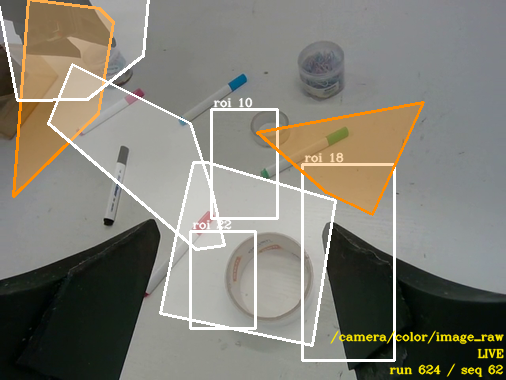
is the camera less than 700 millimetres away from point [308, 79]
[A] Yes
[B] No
[A]
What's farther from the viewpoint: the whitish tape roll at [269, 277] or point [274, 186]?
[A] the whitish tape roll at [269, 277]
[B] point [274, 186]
[B]
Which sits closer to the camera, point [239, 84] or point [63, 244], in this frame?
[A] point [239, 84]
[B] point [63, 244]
[B]
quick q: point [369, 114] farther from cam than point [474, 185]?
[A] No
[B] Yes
[B]
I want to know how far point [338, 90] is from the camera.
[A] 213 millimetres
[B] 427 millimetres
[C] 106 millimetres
[B]
